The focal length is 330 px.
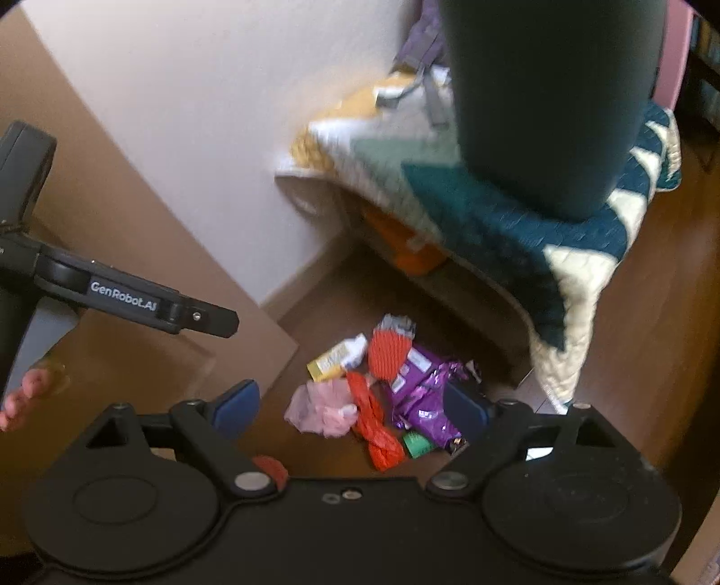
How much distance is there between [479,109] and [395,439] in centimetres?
52.3

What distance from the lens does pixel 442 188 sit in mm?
361

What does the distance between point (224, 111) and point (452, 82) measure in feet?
1.07

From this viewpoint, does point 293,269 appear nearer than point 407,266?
No

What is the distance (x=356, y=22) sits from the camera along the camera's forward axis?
16.63 inches

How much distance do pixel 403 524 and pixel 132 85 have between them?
497 millimetres

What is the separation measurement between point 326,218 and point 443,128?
0.34 meters

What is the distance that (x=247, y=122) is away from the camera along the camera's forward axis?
44.4 cm

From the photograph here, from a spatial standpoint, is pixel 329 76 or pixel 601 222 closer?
pixel 601 222

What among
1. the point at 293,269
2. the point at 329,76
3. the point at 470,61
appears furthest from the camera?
the point at 293,269

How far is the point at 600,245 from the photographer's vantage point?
0.28 m

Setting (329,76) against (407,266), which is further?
(407,266)

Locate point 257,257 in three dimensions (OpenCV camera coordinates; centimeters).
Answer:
(-19.3, -9.6, 64.0)

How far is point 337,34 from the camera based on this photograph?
42.2 cm

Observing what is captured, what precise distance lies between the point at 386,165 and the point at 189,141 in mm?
288

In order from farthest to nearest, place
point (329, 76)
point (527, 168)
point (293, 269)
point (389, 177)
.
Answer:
point (293, 269), point (329, 76), point (389, 177), point (527, 168)

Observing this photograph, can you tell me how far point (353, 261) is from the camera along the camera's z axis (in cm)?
82.1

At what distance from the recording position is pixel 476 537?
41 mm

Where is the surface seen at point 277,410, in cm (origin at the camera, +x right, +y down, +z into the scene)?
(-17.1, 23.1, 70.0)

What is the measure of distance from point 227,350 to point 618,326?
2.635 feet

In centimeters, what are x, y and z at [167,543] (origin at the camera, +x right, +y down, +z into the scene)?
(-2.9, 3.6, 3.5)

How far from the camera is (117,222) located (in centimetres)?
29.6

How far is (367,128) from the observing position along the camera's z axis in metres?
0.45
